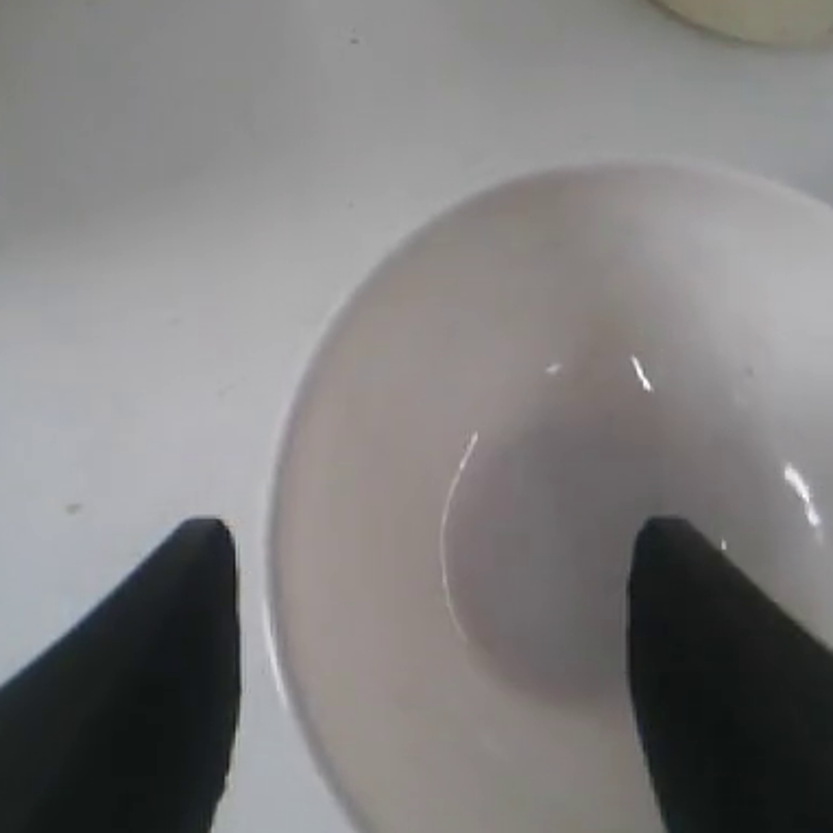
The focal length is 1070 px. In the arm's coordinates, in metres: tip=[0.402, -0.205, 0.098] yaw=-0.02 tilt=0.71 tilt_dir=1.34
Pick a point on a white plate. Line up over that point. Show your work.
White plate: pixel (602, 347)
Going straight down, the gripper lands at: (359, 623)
Offset right in the image ≈ 0.048 m
Offset up in the image ≈ 0.052 m
Image right, in the arm's axes = (cos(yaw), sin(yaw)) = (cos(-0.02), sin(-0.02)) = (1.000, -0.020)
Image up, in the arm's axes = (-sin(yaw), cos(yaw)) = (0.020, 1.000)
Move = offset right × image right + offset up × image up = 0.048 × (1.000, -0.020) + 0.052 × (0.020, 1.000) = (0.049, 0.051) m
Target = tip + move = (0.402, -0.205) + (0.049, 0.051) = (0.451, -0.154) m
Distance to move = √(0.049² + 0.051²) = 0.071 m
Lined up before moving (within 0.02 m)? 0.071 ≥ 0.02, so no
